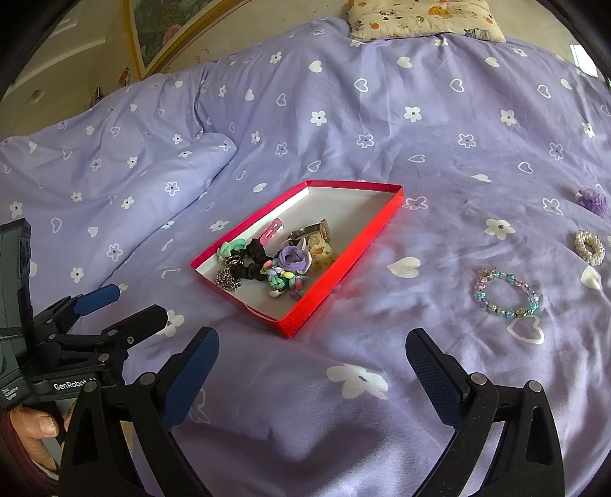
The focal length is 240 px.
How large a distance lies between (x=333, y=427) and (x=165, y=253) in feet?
1.527

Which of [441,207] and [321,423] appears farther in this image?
[441,207]

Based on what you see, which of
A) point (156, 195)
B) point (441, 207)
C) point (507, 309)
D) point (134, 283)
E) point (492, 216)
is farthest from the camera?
point (156, 195)

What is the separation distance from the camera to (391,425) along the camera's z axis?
9.3 cm

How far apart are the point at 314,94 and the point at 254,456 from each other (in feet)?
2.241

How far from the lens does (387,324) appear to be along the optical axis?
18.0cm

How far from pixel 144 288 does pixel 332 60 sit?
2.185 ft

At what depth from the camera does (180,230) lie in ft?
1.639

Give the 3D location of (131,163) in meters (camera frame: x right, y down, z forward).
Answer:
(-0.610, -0.336, 0.574)

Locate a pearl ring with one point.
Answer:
(589,246)

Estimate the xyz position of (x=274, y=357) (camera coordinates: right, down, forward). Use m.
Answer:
(-0.026, 0.068, 0.157)

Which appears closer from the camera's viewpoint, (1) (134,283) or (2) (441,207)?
(2) (441,207)

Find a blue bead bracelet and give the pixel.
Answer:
[508, 292]

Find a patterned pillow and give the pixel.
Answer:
[424, 17]

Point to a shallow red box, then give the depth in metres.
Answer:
(343, 263), 0.244 metres

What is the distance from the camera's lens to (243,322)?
0.232 meters

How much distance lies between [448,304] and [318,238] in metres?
0.154

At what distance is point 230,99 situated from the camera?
62.2 centimetres

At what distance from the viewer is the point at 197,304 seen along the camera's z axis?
10.80 inches

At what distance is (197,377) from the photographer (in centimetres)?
7.9

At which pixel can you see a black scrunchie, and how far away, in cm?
(256, 263), 29.4 cm

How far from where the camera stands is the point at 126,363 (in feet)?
0.657
